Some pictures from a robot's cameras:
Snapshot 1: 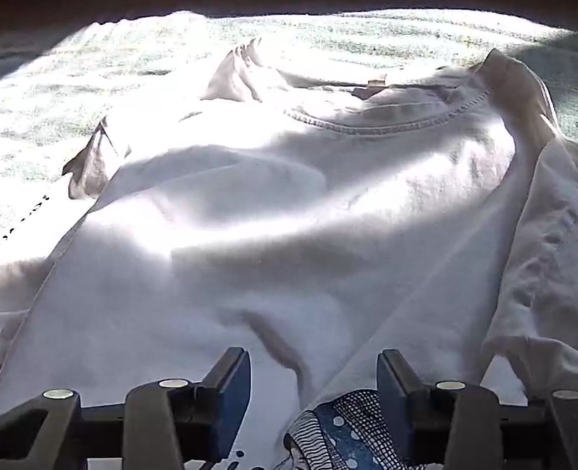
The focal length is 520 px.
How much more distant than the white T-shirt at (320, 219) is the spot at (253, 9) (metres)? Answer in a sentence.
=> The additional distance from the camera to the spot at (253, 9), beyond the white T-shirt at (320, 219), is 0.173 m.
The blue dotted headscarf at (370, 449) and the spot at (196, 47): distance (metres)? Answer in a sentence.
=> The vector from the blue dotted headscarf at (370, 449) to the spot at (196, 47) has a length of 0.400 m.
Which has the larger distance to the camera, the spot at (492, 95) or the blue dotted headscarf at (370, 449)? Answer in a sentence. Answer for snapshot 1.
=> For the spot at (492, 95) versus the blue dotted headscarf at (370, 449), the deeper object is the spot at (492, 95).
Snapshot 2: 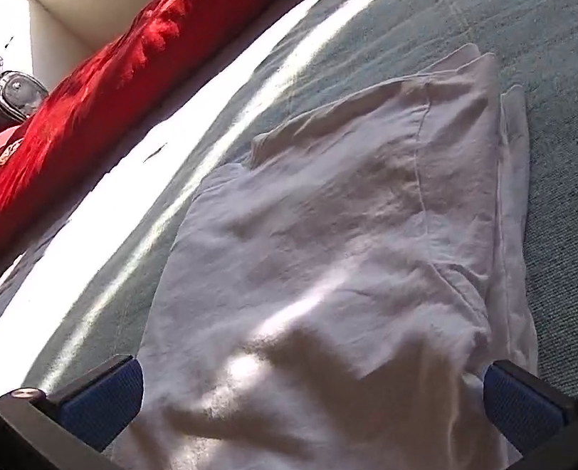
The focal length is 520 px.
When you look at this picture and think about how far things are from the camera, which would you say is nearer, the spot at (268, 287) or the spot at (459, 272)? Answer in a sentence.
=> In the comparison between the spot at (268, 287) and the spot at (459, 272), the closer to the camera is the spot at (459, 272).
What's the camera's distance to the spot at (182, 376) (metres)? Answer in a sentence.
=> The depth of the spot at (182, 376) is 0.252 m.
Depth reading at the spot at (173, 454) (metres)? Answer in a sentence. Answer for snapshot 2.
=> The range from the camera to the spot at (173, 454) is 0.230 m.
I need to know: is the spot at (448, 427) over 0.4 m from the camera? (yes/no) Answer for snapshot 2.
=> No.
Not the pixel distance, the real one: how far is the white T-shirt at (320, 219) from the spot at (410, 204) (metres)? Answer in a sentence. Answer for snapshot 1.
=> The distance separating the white T-shirt at (320, 219) and the spot at (410, 204) is roughly 0.055 m.
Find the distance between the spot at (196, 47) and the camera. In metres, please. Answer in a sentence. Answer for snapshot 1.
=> Relative to the camera, the spot at (196, 47) sits at a depth of 0.478 m.
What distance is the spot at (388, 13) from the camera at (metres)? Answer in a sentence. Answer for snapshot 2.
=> The camera is separated from the spot at (388, 13) by 0.413 m.
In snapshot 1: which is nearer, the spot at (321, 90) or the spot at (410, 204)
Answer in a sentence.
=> Of the spot at (321, 90) and the spot at (410, 204), the one in front from the camera's view is the spot at (410, 204).
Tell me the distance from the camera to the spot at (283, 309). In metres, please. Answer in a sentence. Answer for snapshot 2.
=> Seen from the camera, the spot at (283, 309) lies at a depth of 0.230 m.
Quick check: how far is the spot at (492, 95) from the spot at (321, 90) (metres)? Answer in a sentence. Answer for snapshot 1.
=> The segment joining the spot at (492, 95) and the spot at (321, 90) has a length of 0.128 m.
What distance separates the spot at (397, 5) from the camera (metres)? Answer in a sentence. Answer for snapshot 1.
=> The distance from the camera to the spot at (397, 5) is 0.439 m.
